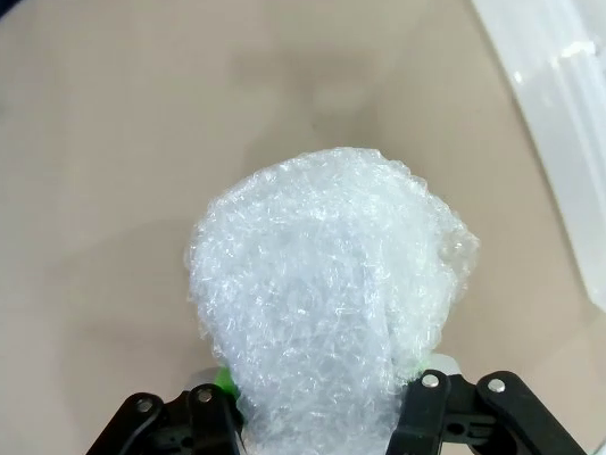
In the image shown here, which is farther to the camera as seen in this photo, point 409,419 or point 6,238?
point 6,238

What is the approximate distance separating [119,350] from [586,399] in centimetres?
39.5

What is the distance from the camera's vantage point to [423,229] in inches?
4.70

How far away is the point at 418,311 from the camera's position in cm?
11.2

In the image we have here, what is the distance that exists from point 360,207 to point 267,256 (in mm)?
29

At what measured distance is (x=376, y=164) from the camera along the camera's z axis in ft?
0.40

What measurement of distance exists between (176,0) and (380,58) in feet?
0.42

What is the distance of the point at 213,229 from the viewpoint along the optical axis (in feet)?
0.39

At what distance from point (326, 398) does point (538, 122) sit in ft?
0.73

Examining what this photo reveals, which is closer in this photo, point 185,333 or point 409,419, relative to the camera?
point 409,419

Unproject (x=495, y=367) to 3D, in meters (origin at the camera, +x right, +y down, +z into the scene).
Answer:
(0.145, 0.107, 0.278)

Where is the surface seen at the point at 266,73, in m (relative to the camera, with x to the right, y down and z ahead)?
(-0.022, -0.090, 0.229)

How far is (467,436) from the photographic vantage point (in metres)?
0.10

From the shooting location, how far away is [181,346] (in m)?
0.25

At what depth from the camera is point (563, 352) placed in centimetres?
28.3

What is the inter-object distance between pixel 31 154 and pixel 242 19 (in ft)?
0.52

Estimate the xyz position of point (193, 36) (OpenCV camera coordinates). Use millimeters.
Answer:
(-66, -112, 222)

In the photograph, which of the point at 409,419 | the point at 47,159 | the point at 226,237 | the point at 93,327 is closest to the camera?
the point at 409,419

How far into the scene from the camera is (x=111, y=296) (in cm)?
24.5

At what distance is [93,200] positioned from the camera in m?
0.23

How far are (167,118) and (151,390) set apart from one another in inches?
7.10

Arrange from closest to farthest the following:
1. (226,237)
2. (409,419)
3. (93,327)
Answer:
1. (409,419)
2. (226,237)
3. (93,327)
